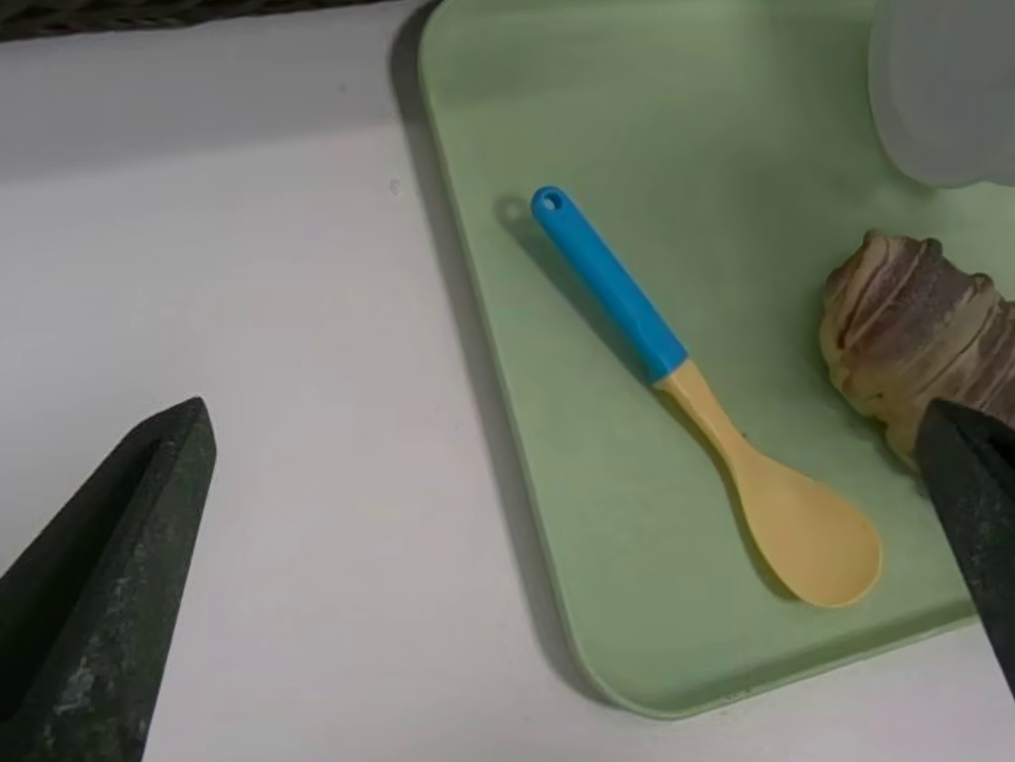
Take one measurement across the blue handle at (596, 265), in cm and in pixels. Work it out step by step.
Physical span ≈ 7.8 cm
Endpoints: (543, 189), (671, 370)
Span in the image = √((671 - 543)² + (370 - 189)²) = 222 px
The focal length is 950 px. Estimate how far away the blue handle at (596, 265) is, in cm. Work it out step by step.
Distance from the camera = focal length · physical span / span in the image = 950 · 7.8 / 222 = 33.4 cm
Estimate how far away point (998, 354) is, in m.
0.329
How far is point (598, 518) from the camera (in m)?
0.329
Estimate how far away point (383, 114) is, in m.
0.341
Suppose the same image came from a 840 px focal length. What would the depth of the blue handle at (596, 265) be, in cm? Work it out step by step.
Distance from the camera = focal length · physical span / span in the image = 840 · 7.8 / 222 = 29.5 cm
